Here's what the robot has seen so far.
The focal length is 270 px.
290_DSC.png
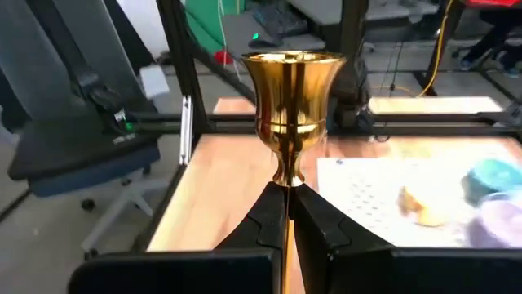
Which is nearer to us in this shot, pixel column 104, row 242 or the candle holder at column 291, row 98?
candle holder at column 291, row 98
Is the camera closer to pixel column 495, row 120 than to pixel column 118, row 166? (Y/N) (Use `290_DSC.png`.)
Y.
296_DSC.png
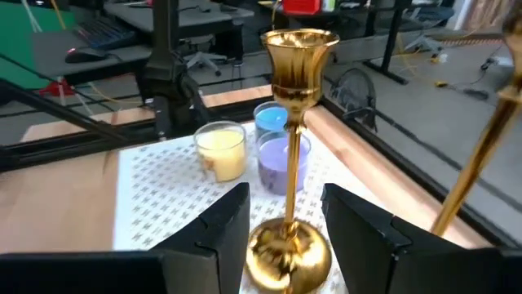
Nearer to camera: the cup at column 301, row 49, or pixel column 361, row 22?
cup at column 301, row 49
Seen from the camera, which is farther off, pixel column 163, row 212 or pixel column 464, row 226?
pixel column 464, row 226
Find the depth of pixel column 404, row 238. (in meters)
0.06
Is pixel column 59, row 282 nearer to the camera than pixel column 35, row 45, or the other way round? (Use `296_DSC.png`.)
pixel column 59, row 282
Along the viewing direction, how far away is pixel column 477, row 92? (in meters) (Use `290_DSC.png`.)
2.31
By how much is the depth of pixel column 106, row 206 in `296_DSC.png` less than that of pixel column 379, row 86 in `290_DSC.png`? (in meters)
2.04
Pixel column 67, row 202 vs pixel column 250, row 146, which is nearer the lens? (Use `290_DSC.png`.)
pixel column 250, row 146
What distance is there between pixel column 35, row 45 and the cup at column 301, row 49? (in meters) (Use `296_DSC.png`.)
1.35
